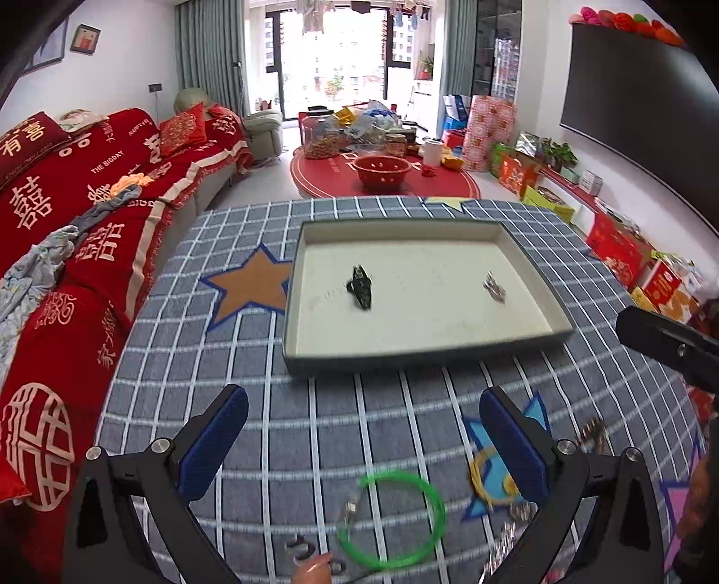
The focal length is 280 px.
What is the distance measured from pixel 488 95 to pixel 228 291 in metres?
3.241

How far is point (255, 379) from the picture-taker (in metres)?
0.229

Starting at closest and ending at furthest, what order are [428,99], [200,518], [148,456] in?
[148,456]
[200,518]
[428,99]

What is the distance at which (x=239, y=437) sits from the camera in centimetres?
19.1

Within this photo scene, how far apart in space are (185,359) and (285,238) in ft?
0.728

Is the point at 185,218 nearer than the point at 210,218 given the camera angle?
No

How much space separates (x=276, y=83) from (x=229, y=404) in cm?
487.2

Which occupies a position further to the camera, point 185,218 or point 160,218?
point 185,218

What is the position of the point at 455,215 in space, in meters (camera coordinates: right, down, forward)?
(0.160, -0.159, 0.443)

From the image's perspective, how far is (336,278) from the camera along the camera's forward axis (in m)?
0.318

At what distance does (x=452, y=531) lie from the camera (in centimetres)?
14.2

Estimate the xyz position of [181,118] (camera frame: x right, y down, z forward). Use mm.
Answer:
(-1324, -1379, 1347)

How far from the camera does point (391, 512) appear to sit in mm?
156

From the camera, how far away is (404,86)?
343.3cm

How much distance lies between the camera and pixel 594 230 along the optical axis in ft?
3.941

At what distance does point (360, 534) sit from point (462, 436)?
0.109 meters

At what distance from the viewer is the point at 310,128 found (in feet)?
3.744
